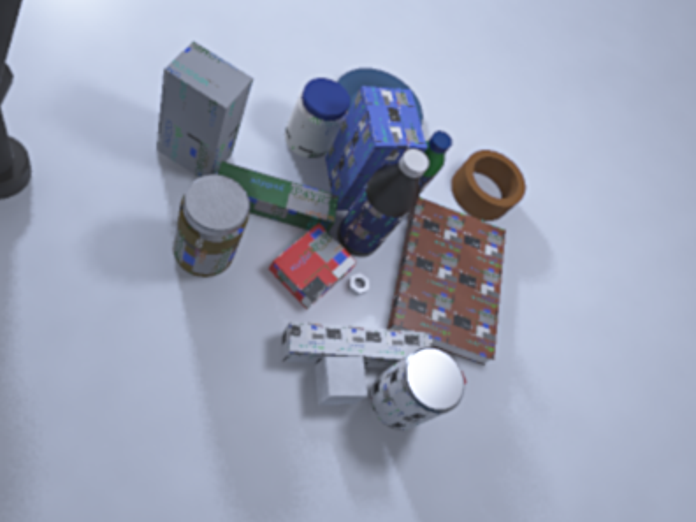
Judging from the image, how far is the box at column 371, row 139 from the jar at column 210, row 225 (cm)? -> My estimate is 23.1 centimeters.
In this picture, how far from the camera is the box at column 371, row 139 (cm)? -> The camera is 73.8 centimeters from the box at column 371, row 139.
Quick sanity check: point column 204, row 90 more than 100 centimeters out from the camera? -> no
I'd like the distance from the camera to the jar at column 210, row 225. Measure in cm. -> Depth: 64.8 centimeters.
